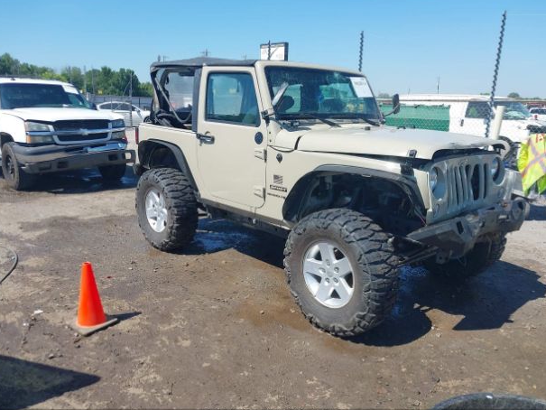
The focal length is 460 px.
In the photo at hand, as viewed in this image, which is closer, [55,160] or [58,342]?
[58,342]

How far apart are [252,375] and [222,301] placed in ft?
3.96

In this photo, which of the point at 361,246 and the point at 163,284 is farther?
the point at 163,284

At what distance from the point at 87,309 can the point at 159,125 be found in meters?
2.68

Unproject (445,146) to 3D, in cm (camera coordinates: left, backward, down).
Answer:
(-129, -343, -44)

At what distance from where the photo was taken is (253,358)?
3394mm

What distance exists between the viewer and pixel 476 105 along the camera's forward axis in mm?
12791

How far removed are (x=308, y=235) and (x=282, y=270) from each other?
1.46m

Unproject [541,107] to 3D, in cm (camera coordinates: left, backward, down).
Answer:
(-2027, -3456, -734)

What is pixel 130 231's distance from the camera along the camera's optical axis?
641cm

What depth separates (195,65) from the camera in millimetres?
5108

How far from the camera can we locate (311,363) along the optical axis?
3.34m

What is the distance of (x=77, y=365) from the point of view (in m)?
3.23

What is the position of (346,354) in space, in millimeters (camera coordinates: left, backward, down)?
(-553, -3467, 1128)

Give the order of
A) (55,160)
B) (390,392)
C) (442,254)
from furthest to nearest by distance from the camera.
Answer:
(55,160), (442,254), (390,392)

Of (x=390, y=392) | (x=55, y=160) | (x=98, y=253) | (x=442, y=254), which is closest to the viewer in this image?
(x=390, y=392)

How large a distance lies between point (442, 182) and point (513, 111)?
12.4 meters

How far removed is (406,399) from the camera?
9.77 feet

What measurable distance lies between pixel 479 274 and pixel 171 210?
3.54 meters

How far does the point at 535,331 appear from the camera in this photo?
3.92 meters

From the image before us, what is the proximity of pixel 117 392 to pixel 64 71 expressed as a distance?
53.6 metres

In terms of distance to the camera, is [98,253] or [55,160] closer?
[98,253]

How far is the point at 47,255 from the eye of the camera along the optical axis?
5383 millimetres
